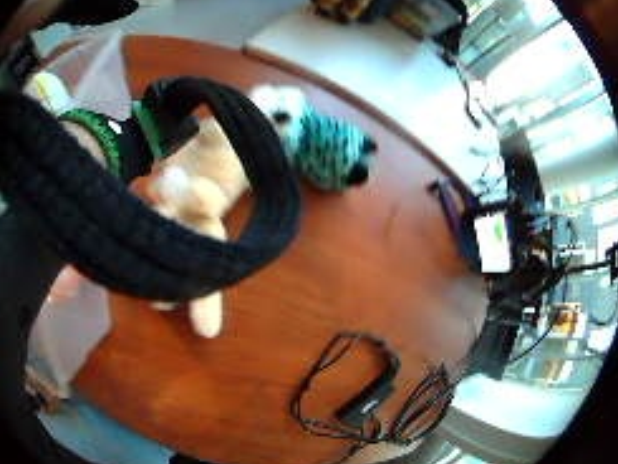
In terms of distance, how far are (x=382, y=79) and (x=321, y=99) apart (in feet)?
0.46

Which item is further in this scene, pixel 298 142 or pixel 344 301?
pixel 344 301

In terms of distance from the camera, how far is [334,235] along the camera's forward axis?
0.23m

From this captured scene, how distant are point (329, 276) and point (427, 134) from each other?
0.29 meters

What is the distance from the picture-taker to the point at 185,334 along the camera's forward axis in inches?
7.04

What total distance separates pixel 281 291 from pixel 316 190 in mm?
129

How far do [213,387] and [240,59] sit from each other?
480 mm

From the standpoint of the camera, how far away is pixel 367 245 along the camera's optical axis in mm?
242

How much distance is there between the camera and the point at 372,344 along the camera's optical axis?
234mm

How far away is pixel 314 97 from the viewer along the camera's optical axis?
9.76 inches

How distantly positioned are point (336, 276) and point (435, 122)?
33.6 centimetres

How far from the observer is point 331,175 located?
0.596 feet

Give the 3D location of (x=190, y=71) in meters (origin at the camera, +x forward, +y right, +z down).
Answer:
(0.198, -0.176, -0.250)

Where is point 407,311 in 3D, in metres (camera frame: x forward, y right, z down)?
(0.246, 0.142, 0.113)

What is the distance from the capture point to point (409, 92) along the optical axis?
28.5 centimetres

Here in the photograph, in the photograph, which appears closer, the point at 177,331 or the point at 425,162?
the point at 177,331

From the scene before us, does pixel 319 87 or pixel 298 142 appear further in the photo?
pixel 319 87

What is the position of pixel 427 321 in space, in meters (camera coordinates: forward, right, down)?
(0.253, 0.185, 0.137)

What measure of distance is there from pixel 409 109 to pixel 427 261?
0.26 metres

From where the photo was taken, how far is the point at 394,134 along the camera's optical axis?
0.27 meters

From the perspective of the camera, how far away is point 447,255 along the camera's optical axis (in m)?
0.27
